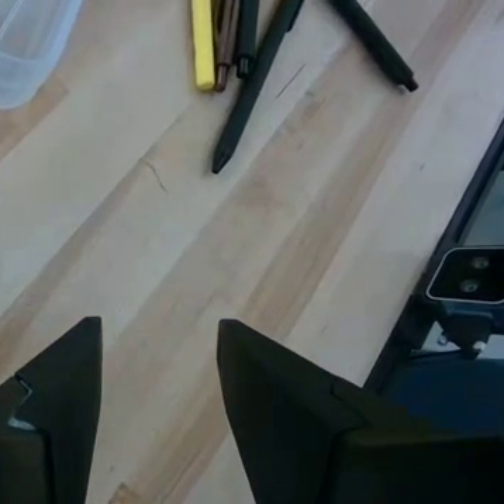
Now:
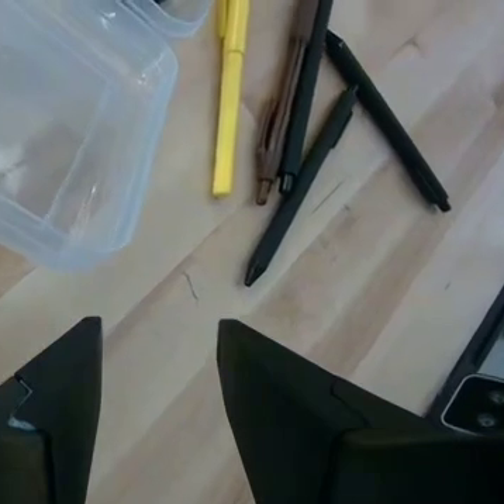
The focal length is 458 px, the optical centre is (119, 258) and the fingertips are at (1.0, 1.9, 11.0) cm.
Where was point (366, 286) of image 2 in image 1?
[338, 171]
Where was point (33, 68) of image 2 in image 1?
out of view
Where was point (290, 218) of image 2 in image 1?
[252, 104]
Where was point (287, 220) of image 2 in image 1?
[249, 105]
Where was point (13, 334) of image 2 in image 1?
out of view
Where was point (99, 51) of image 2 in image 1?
out of view
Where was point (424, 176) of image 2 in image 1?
[387, 55]
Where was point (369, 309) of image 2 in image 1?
[343, 193]
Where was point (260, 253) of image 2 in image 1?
[225, 140]
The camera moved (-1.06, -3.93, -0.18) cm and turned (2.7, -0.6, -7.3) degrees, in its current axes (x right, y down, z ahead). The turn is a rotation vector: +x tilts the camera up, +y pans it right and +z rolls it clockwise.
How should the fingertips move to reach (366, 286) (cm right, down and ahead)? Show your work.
In image 1: (338, 171)
Lens distortion: small
Corrected for the turn = (338, 171) rotated by (-2.7, 0.6, 7.3) degrees = (350, 221)
Disparity in y = 221 - 286 = -65 px
Pixels from centre = 221 - 258 = -37 px
Depth = (focal length × move down - pixels from centre × move ahead) / disparity = (458 × (-3.93) - (-37) × (-0.18)) / (-65) = (-1799.94 - 6.66) / (-65) = -1806.6 / (-65) = 27.8 cm
Right of the camera ≈ 15.2 cm
Down from the camera ≈ 1.7 cm
Offset = (right, down, depth) - fingertips = (15.2, 1.7, 27.8) - (1.0, 1.9, 11.0) = (14.2, -0.2, 16.8) cm
Would the fingertips close on that exact spot? no
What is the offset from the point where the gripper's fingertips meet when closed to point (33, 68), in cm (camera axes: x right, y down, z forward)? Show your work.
In image 1: out of view, so can't triangulate
Depth by eye ≈ 19.9 cm
Right of the camera = (x - centre x) × depth / focal length = (33 - 119) × 19.9 / 458 = -3.7 cm
Down from the camera = (y - centre y) × depth / focal length = (68 - 258) × 19.9 / 458 = -8.3 cm
Offset = (right, down, depth) - fingertips = (-3.7, -8.3, 19.9) - (1.0, 1.9, 11.0) = (-4.7, -10.2, 8.9) cm
Would the fingertips close on that exact spot? no
